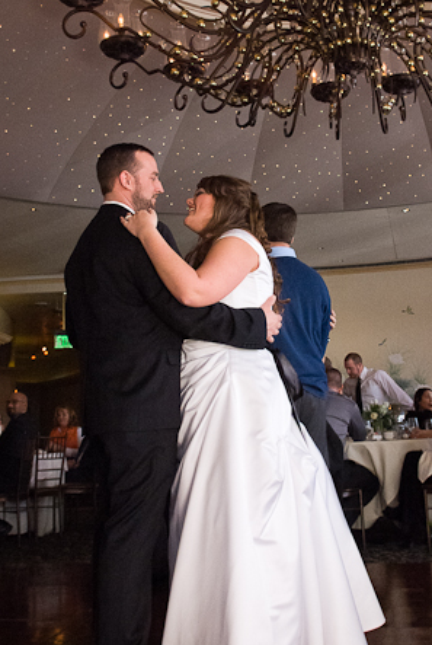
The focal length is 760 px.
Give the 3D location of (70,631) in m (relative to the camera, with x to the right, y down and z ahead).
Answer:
(-0.59, 1.26, 3.24)

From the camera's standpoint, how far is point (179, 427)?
2201 mm

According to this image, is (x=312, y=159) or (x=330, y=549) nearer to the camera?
(x=330, y=549)

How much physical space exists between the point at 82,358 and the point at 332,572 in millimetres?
985

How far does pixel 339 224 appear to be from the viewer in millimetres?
9676

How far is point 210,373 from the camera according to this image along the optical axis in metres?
2.22

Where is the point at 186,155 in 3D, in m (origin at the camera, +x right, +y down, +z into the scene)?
(-0.32, -1.83, 8.25)

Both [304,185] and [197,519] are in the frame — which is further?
[304,185]

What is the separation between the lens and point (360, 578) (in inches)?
105

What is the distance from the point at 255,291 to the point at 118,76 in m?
5.22

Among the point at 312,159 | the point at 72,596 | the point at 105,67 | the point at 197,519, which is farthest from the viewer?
the point at 312,159

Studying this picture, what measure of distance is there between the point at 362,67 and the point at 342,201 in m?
5.27

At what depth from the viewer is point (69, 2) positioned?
3.65 metres

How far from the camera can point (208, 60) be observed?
402 centimetres

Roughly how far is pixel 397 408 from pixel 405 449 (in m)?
1.96

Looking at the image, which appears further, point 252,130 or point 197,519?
point 252,130

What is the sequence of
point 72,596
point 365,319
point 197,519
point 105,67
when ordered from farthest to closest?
point 365,319 → point 105,67 → point 72,596 → point 197,519

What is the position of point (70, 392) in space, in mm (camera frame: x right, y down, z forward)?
(-3085, 1470, 16463)

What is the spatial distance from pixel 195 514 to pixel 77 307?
69 cm

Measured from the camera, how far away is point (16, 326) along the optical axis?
15.3 meters

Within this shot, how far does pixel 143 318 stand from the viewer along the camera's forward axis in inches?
86.5

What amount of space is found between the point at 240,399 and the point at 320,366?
4.14 ft

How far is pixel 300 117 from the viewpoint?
7.92 m
